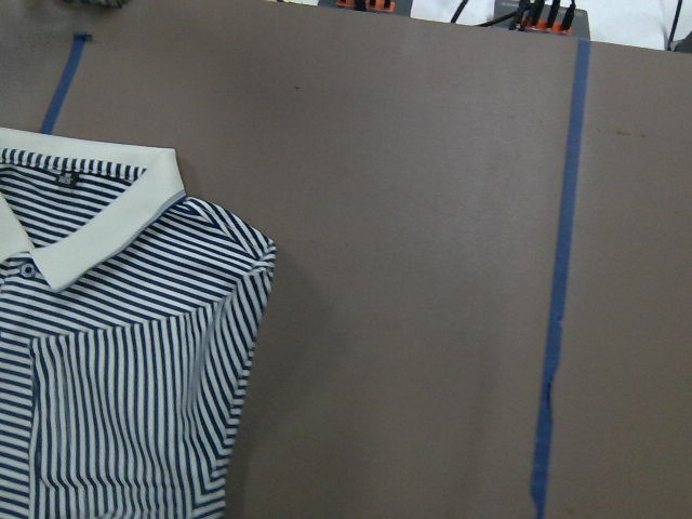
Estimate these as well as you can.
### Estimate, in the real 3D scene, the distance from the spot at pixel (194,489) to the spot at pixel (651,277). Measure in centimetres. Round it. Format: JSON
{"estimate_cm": 33}

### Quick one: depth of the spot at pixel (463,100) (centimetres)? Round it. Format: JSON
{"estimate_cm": 39}

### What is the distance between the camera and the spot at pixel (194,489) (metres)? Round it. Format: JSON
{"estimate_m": 0.31}

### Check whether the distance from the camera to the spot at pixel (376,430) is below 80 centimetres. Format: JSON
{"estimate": true}

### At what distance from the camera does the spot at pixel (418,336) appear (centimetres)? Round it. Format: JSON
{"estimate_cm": 34}

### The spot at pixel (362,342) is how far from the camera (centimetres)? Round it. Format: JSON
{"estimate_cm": 34}

